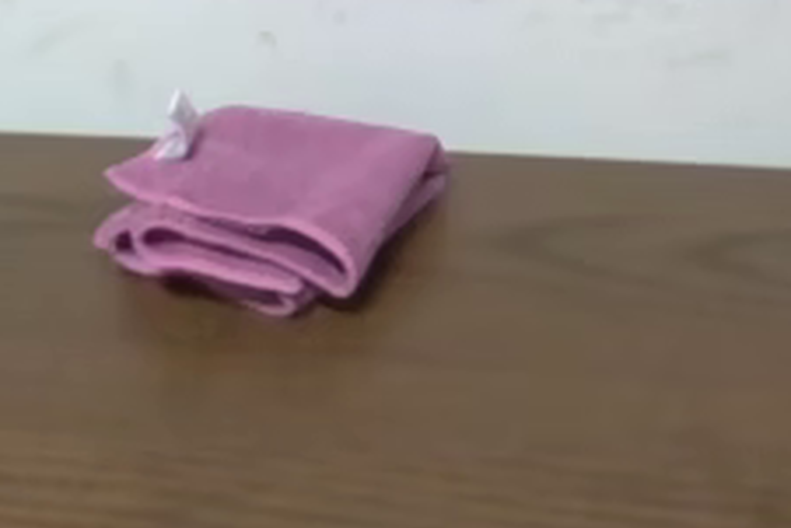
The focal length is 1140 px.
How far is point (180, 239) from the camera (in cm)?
46.7
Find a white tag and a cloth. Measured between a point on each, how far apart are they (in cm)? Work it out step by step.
White tag: at (176, 145), depth ≈ 50.0 cm
Cloth: at (264, 218), depth ≈ 45.2 cm
Gap in the image plane ≈ 5.9 cm
Depth gap = 50.0 − 45.2 = 4.8 cm
Straight-line distance = √(gap in the image plane² + depth gap²) = √(5.9² + 4.8²) = 7.6 cm
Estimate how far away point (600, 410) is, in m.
0.414
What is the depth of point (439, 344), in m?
0.453
